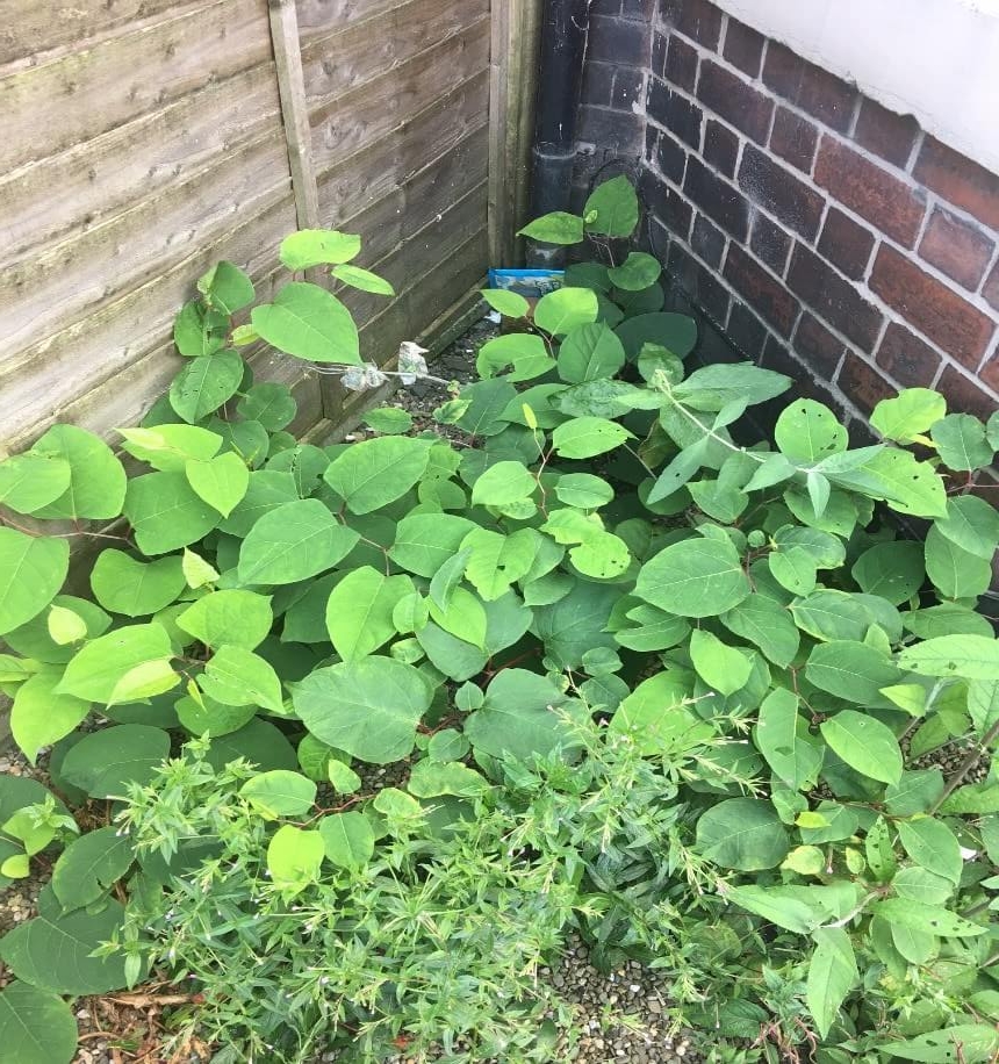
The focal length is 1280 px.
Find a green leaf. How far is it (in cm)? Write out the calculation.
Position in the image: (365, 706)
Edges: (294, 702), (425, 711)
Size in pixels = sqrt((425 - 294)^2 + (711 - 702)^2) = 131 px
True size ≈ 13.5 cm
Distance = focal length * true size / size in pixels = 1280 * 13.5 / 131 = 131.9 cm
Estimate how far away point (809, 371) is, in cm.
166.4
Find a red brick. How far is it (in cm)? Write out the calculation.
Position in the image: (870, 191)
Edges: (819, 151), (918, 229)
Size in pixels = sqrt((918 - 819)^2 + (229 - 151)^2) = 126 px
True size ≈ 14.6 cm
Distance = focal length * true size / size in pixels = 1280 * 14.6 / 126 = 148.3 cm
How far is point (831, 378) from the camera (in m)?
1.624
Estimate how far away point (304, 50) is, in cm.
156.4
